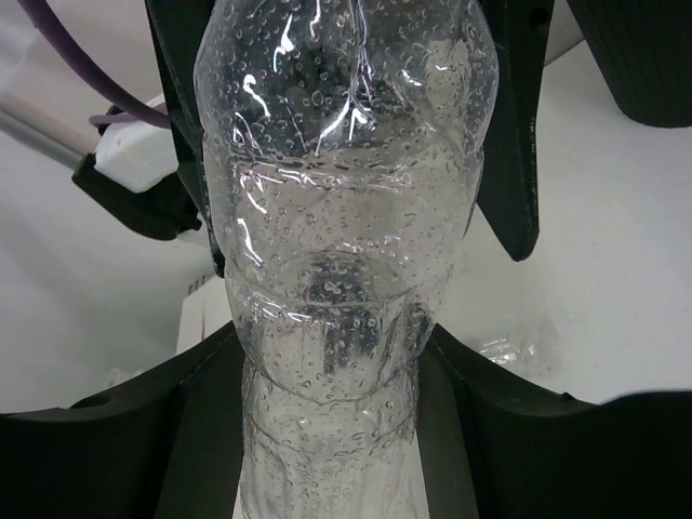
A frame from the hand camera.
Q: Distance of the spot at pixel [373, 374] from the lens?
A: About 11.4 centimeters from the camera.
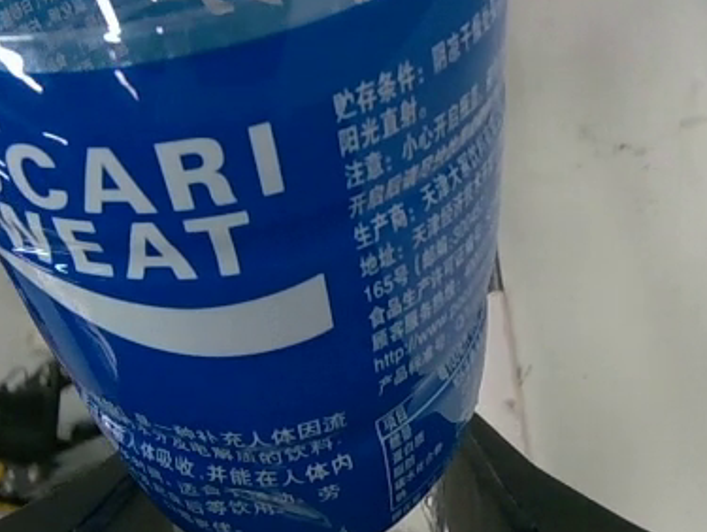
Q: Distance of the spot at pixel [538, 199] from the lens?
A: About 57.5 centimeters from the camera.
